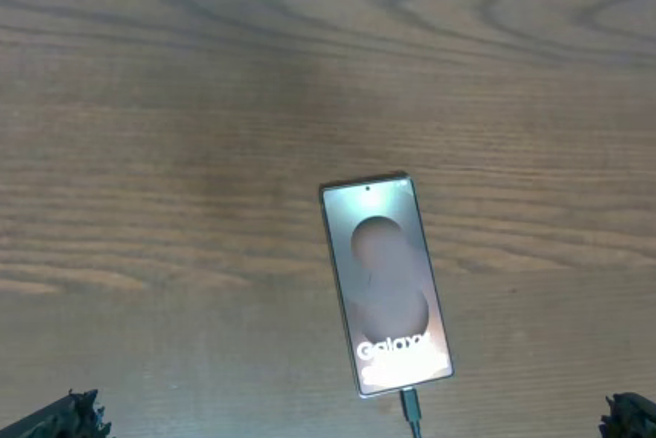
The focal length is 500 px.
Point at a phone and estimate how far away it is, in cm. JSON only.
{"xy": [373, 219], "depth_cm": 39.1}
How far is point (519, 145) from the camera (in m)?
0.439
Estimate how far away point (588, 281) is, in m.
0.427
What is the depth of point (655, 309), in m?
0.434
